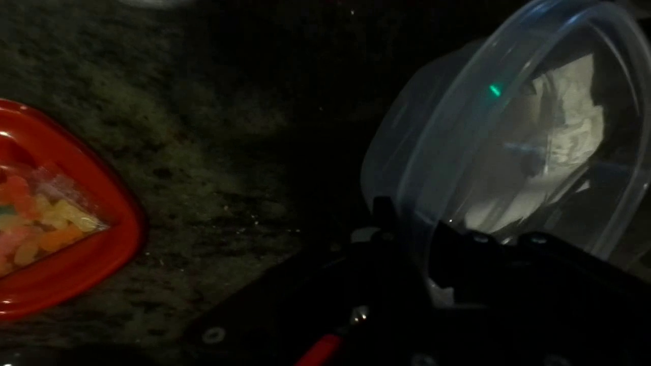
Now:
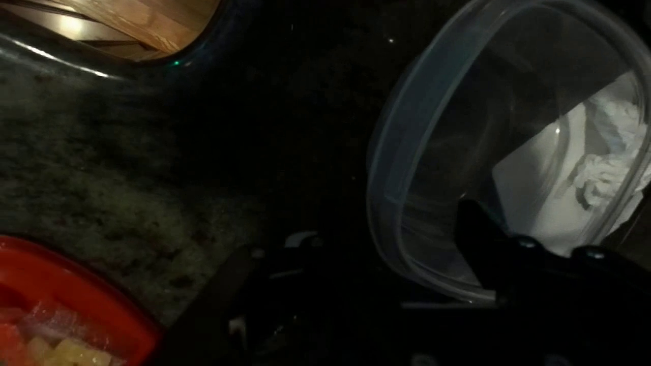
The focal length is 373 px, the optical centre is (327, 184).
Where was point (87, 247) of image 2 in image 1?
[87, 127]
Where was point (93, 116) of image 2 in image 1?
[102, 15]
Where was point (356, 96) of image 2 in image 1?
[330, 37]
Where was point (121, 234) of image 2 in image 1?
[116, 121]
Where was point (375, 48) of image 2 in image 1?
out of view
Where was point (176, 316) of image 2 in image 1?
[155, 202]
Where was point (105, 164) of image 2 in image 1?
[108, 58]
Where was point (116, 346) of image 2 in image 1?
[103, 214]
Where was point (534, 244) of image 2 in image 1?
on the gripper
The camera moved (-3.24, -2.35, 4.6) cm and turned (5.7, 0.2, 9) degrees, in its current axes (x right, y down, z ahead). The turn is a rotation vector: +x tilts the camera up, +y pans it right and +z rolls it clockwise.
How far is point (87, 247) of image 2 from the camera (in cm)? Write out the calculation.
In image 1: (87, 127)
Lens distortion: small
Corrected for the turn = (87, 127) rotated by (-5.7, -0.2, -9) degrees = (83, 202)
Disparity in y = 202 - 247 = -45 px
Pixels from centre = 202 - 184 = 18 px
Depth = (focal length * move down - pixels from centre * move ahead) / disparity = (373 * (-2.35) - 18 * 4.6) / (-45) = (-876.55 - 82.8) / (-45) = -959.35 / (-45) = 21.3 cm
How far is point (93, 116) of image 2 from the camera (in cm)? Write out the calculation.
In image 1: (102, 15)
Lens distortion: small
Corrected for the turn = (102, 15) rotated by (-5.7, -0.2, -9) degrees = (88, 93)
Disparity in y = 93 - 116 = -23 px
Pixels from centre = 93 - 184 = -91 px
Depth = (focal length * move down - pixels from centre * move ahead) / disparity = (373 * (-2.35) - (-91) * 4.6) / (-23) = (-876.55 - (-418.6)) / (-23) = -457.95 / (-23) = 19.9 cm
